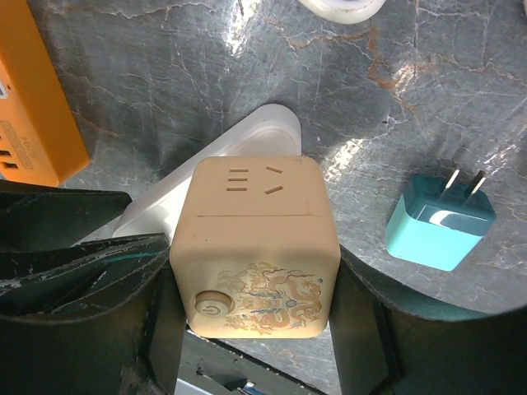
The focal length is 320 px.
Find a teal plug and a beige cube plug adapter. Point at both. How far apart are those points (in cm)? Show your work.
Teal plug: pixel (441, 217), depth ≈ 16.3 cm
Beige cube plug adapter: pixel (255, 253), depth ≈ 10.1 cm
Offset across the image ≈ 9.4 cm
Depth offset = 16.3 − 10.1 = 6.2 cm
Distance = √(offset across the image² + depth offset²) = √(9.4² + 6.2²) = 11.3 cm
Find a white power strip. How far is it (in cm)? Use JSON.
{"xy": [269, 132], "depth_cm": 15.4}
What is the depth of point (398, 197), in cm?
19.3
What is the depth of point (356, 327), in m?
0.090
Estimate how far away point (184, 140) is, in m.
0.206
